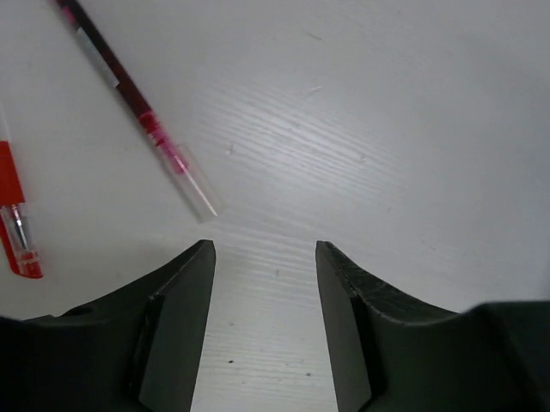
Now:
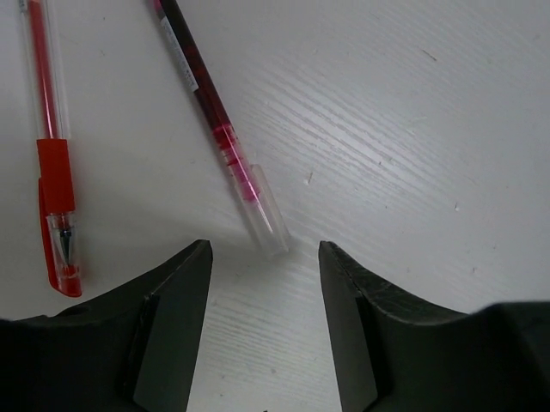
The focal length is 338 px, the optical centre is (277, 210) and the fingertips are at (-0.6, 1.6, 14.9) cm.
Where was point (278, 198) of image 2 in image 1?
[206, 169]
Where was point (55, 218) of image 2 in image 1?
[7, 210]
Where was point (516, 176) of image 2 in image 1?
[407, 126]
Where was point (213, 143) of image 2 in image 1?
[140, 129]
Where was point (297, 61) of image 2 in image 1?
[202, 53]
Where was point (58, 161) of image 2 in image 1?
[2, 161]
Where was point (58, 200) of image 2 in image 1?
[7, 194]
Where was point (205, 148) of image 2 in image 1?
[134, 135]
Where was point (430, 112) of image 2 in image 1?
[324, 82]
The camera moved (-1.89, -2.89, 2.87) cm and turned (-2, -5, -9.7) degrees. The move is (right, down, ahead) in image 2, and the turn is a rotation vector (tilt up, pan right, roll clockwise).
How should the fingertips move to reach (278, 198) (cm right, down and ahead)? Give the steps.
Match in image 1: (206, 169)
Lens distortion: small
Without the rotation = (206, 169) rotated by (2, 5, 9.7) degrees = (245, 149)
Parallax in y = 149 - 198 = -49 px
Pixels from centre = 149 - 210 = -61 px
Depth = (focal length * move down - pixels from centre * move ahead) / parallax = (338 * (-2.89) - (-61) * 2.87) / (-49) = (-976.82 - (-175.07)) / (-49) = -801.75 / (-49) = 16.4 cm
Right of the camera = (x - centre x) * depth / focal length = (278 - 277) * 16.4 / 338 = 0.0 cm
Down from the camera = (y - centre y) * depth / focal length = (198 - 210) * 16.4 / 338 = -0.6 cm
Offset = (right, down, depth) - fingertips = (0.0, -0.6, 16.4) - (-0.6, 1.6, 14.9) = (0.6, -2.2, 1.5) cm
Between the fingers? no
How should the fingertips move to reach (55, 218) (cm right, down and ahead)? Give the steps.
Match in image 1: (7, 210)
Lens distortion: small
Without the rotation = (7, 210) rotated by (2, 5, 9.7) degrees = (56, 158)
Parallax in y = 158 - 218 = -60 px
Pixels from centre = 158 - 210 = -52 px
Depth = (focal length * move down - pixels from centre * move ahead) / parallax = (338 * (-2.89) - (-52) * 2.87) / (-60) = (-976.82 - (-149.24)) / (-60) = -827.58 / (-60) = 13.8 cm
Right of the camera = (x - centre x) * depth / focal length = (55 - 277) * 13.8 / 338 = -9.1 cm
Down from the camera = (y - centre y) * depth / focal length = (218 - 210) * 13.8 / 338 = 0.3 cm
Offset = (right, down, depth) - fingertips = (-9.1, 0.3, 13.8) - (-0.6, 1.6, 14.9) = (-8.5, -1.3, -1.1) cm
Between the fingers? no
